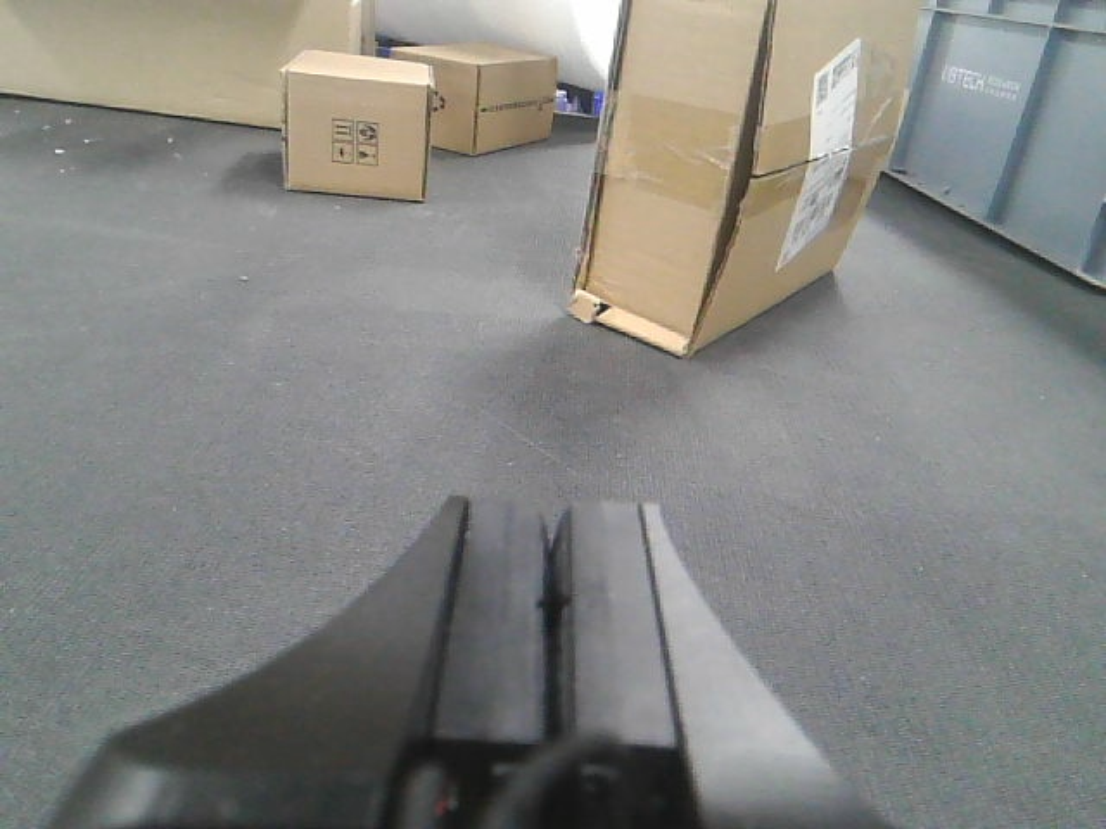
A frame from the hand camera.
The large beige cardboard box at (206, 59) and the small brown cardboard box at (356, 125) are 30 centimeters apart.
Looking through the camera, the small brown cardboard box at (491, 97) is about 94 centimeters away.
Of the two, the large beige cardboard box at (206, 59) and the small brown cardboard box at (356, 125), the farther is the large beige cardboard box.
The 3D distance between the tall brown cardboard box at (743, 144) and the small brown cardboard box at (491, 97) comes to 54 centimeters.
